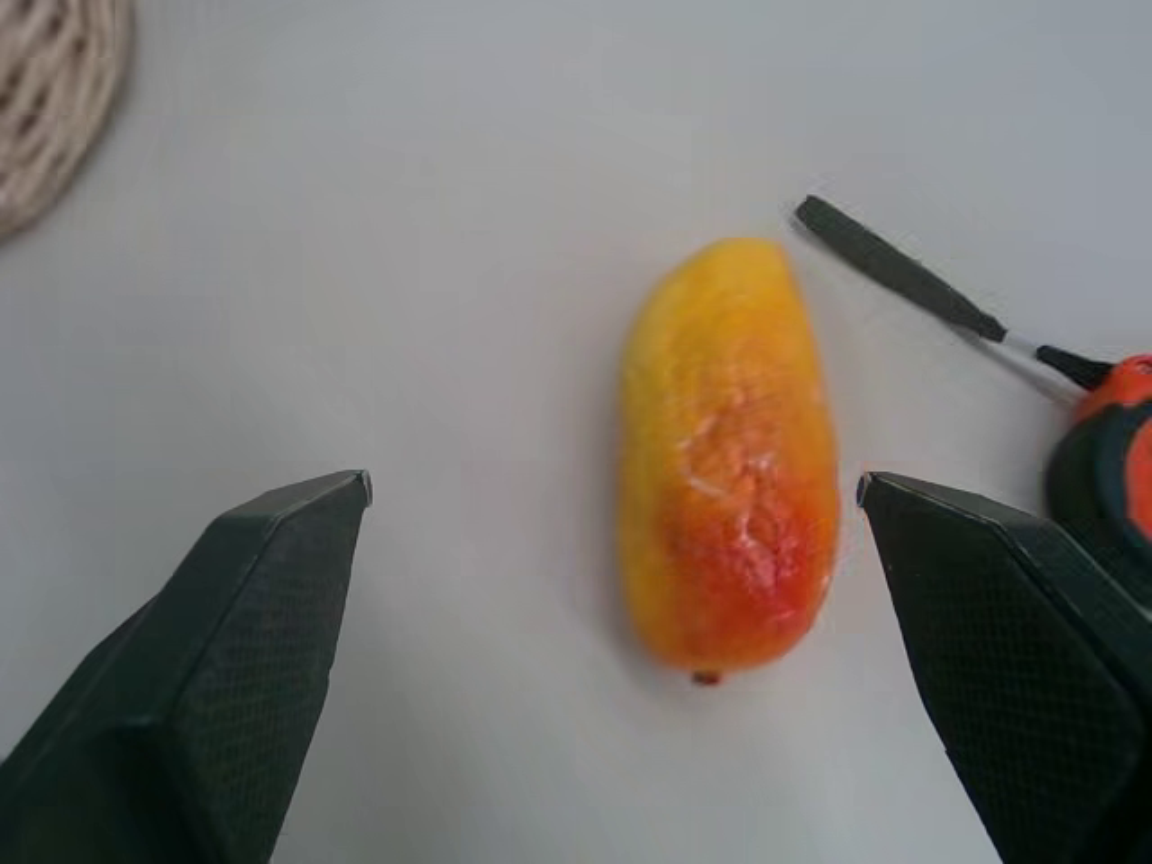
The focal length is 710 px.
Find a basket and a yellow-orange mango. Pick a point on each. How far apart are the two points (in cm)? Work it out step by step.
Basket: at (65, 53), depth ≈ 23.0 cm
Yellow-orange mango: at (729, 504), depth ≈ 14.7 cm
Offset in the image plane ≈ 24.2 cm
Depth offset = 23.0 - 14.7 = 8.3 cm
Straight-line distance = √(offset in the image plane² + depth offset²) = √(24.2² + 8.3²) = 25.6 cm
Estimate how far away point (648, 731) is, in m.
0.17
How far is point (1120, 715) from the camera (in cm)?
5.6
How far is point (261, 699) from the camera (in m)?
0.07
